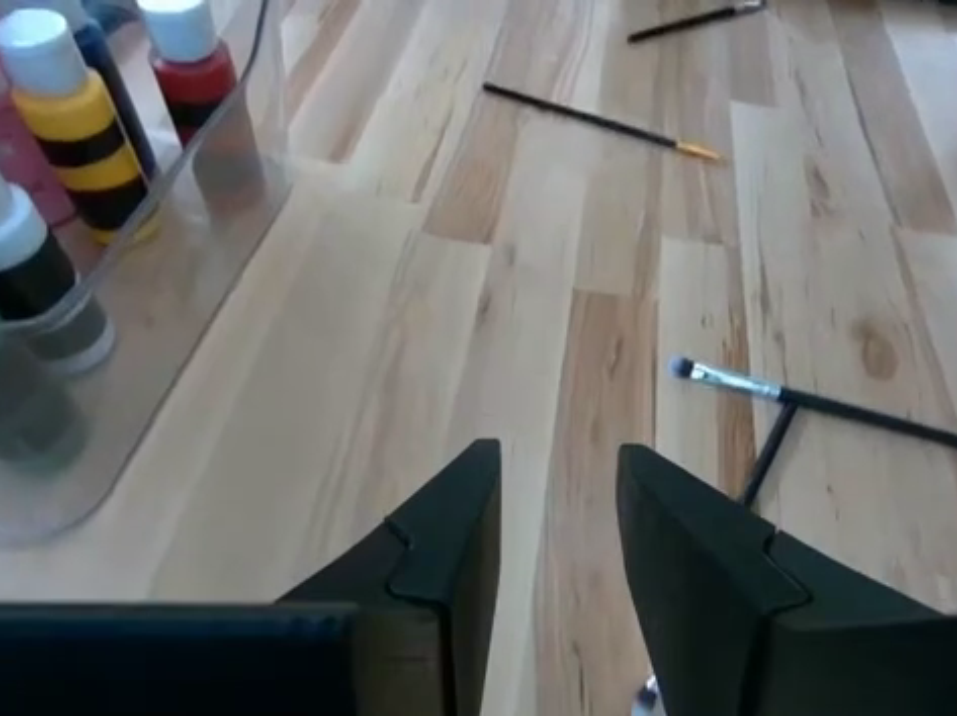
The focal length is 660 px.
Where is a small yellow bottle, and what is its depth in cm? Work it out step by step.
Position in the image: (59, 90)
Endpoints: (36, 141), (109, 98)
Apparent size = sqrt((109 - 36)^2 + (141 - 98)^2) = 85 px
Physical size: about 3.4 cm
Distance from the camera = focal length * physical size / apparent size = 660 * 3.4 / 85 = 26.4 cm
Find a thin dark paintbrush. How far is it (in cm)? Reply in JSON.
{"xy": [494, 90], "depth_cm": 42.1}
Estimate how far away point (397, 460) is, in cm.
26.6
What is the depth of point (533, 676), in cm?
22.3
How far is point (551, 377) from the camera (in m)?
0.296
